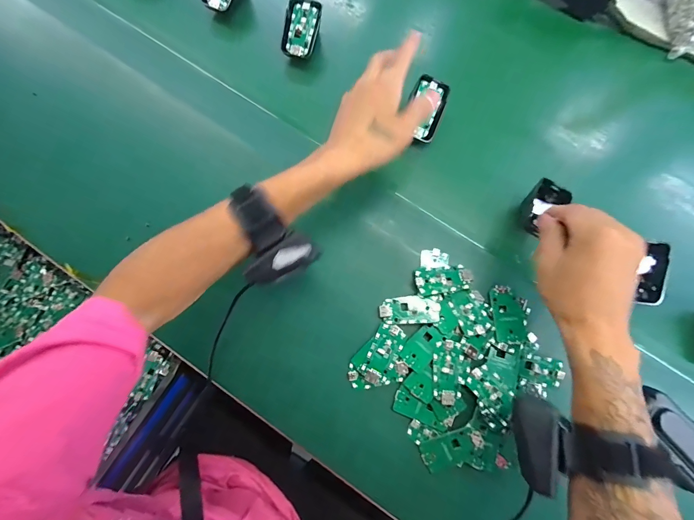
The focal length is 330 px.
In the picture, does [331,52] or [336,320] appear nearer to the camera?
[336,320]

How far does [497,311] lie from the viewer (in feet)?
1.18

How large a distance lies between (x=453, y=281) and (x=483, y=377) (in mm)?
107

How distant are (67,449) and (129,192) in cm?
61.4

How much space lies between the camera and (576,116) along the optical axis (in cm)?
58.8

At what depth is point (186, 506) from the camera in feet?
1.35

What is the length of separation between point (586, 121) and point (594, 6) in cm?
19.3

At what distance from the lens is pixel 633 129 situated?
56.2 centimetres

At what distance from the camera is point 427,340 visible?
354 mm

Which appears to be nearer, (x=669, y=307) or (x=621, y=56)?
(x=669, y=307)

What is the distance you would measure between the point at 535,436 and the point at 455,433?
94mm

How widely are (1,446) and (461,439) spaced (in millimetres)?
354

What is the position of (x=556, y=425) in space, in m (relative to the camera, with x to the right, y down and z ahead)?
(0.166, 0.132, 0.259)

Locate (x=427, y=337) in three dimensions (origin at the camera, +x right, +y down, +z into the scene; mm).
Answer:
(88, 84, 355)

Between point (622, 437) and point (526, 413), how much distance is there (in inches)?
2.40

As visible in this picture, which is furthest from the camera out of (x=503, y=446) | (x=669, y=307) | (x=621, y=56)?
(x=621, y=56)

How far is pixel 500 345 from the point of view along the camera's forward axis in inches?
13.75

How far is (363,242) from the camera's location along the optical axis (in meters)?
0.44

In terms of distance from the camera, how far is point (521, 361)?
0.35 metres

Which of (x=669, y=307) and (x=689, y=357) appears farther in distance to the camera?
(x=669, y=307)

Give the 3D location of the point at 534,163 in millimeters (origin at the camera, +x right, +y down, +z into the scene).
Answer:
(378, -194, 657)

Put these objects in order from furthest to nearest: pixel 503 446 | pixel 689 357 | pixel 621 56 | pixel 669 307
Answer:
pixel 621 56, pixel 669 307, pixel 689 357, pixel 503 446

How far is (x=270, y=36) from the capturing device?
1.625 ft
